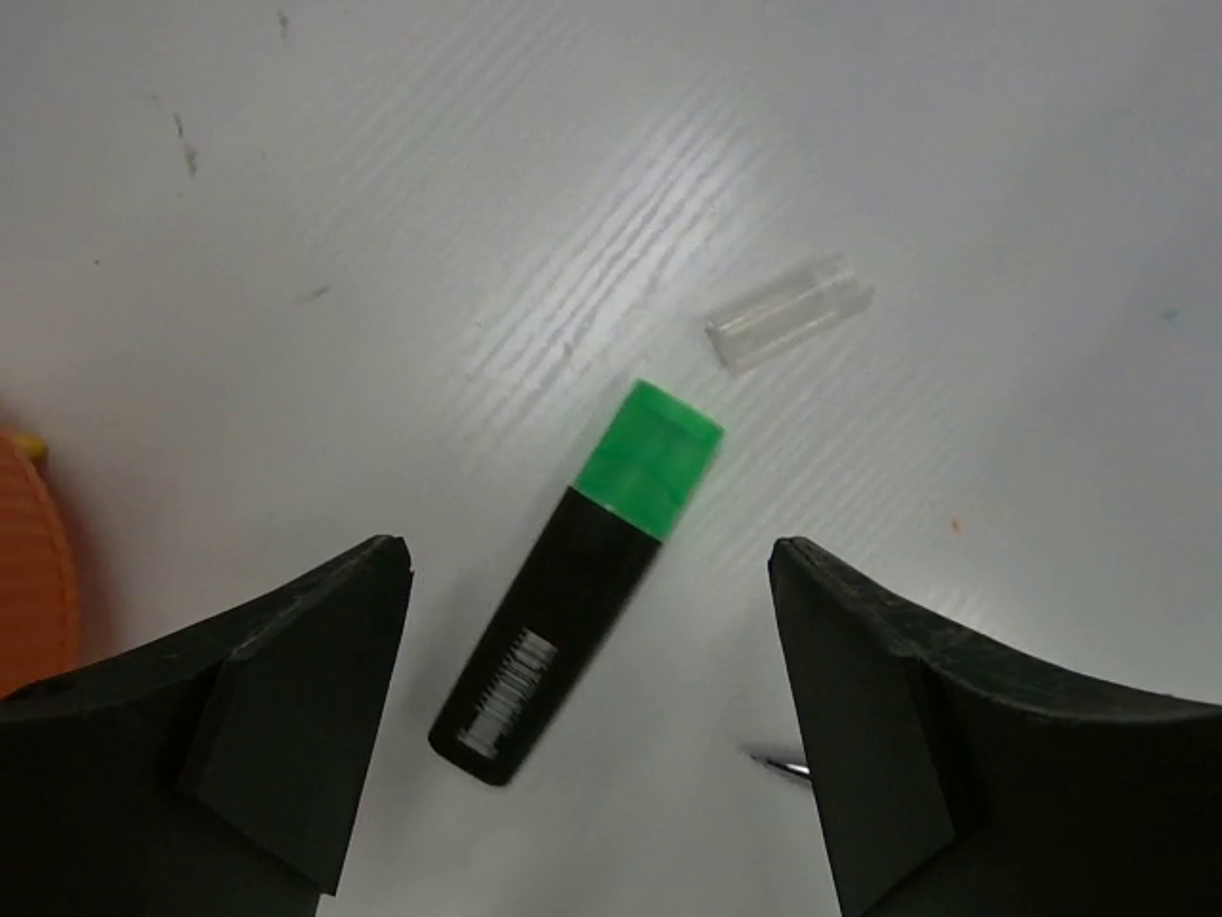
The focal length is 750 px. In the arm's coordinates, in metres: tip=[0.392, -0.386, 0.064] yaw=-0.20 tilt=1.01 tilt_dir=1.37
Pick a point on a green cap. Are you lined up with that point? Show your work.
Green cap: pixel (642, 472)
Where the gripper would land if lowered vertically: (592, 551)
Gap right in the picture: about 0.013 m
Gap up in the picture: about 0.018 m
Picture right, in the arm's axes = (cos(yaw), sin(yaw)) = (cos(-0.20), sin(-0.20)) = (0.980, -0.199)
Picture up, in the arm's axes = (-sin(yaw), cos(yaw)) = (0.199, 0.980)
Move = gap right * picture right + gap up * picture up = 0.013 * (0.980, -0.199) + 0.018 * (0.199, 0.980) = (0.016, 0.015) m
Target = tip + move = (0.392, -0.386) + (0.016, 0.015) = (0.408, -0.371) m
Distance to move = sqrt(0.016^2 + 0.015^2) = 0.022 m
Lined up (within 0.02 m)? 0.022 >= 0.02, so no
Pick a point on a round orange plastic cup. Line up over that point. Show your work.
Round orange plastic cup: pixel (41, 625)
Where the gripper would land if lowered vertically: (592, 551)
Gap right in the picture: about -0.121 m
Gap up in the picture: about -0.016 m
Picture right, in the arm's axes = (cos(yaw), sin(yaw)) = (cos(-0.20), sin(-0.20)) = (0.980, -0.199)
Picture up, in the arm's axes = (-sin(yaw), cos(yaw)) = (0.199, 0.980)
Move = gap right * picture right + gap up * picture up = -0.121 * (0.980, -0.199) + (-0.016) * (0.199, 0.980) = (-0.122, 0.008) m
Target = tip + move = (0.392, -0.386) + (-0.122, 0.008) = (0.270, -0.378) m
Distance to move = sqrt((-0.122)^2 + 0.008^2) = 0.122 m
Lined up to begin with (within 0.02 m)? 0.122 >= 0.02, so no
